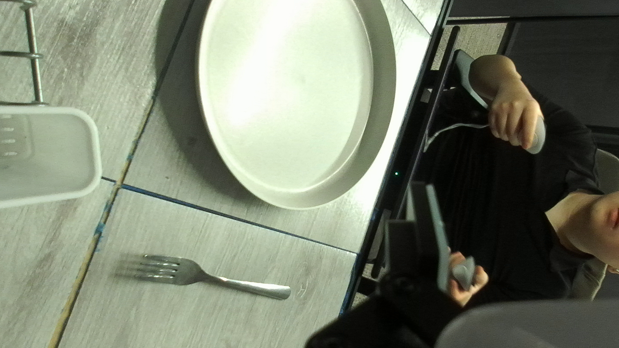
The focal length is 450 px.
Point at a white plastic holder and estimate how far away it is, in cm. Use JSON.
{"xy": [44, 160], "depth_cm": 26.2}
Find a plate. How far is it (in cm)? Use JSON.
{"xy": [298, 63], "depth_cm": 44.4}
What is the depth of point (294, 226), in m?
0.49
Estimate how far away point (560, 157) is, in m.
0.93
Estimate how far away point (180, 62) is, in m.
0.35
